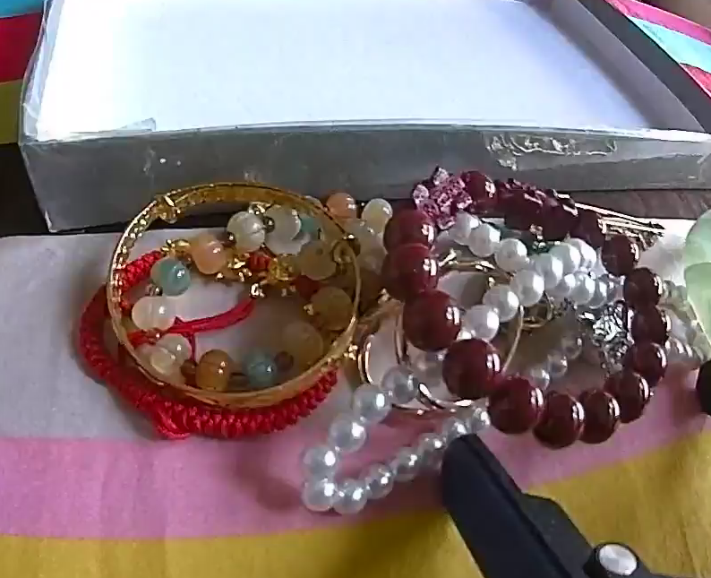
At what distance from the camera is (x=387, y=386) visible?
118 mm

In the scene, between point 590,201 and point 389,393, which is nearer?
point 389,393

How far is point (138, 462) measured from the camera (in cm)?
10.8

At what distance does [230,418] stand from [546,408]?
0.067 meters

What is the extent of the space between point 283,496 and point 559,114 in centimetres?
20.0

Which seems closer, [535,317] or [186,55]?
[535,317]

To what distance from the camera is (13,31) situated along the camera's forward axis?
8.02 inches

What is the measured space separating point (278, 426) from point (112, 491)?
0.127ft

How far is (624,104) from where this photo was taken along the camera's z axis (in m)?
0.255

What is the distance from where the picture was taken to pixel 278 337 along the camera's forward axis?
0.425 ft

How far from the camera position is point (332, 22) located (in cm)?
23.9

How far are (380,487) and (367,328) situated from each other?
1.39 inches

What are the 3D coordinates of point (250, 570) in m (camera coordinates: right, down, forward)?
(-0.019, 0.057, 0.100)

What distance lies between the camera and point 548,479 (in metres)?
0.127

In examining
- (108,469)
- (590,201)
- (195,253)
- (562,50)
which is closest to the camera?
(108,469)

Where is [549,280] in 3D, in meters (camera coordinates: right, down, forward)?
(0.046, -0.002, 0.124)

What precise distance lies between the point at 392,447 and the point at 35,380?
0.278 ft

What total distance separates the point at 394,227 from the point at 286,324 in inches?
1.39

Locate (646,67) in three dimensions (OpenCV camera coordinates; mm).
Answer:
(169, -117, 260)

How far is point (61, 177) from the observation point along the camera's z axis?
0.125 metres

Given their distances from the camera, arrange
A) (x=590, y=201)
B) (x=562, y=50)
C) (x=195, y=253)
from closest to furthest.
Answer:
(x=195, y=253)
(x=590, y=201)
(x=562, y=50)

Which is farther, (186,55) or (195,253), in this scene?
(186,55)

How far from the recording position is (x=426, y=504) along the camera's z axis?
4.60 inches
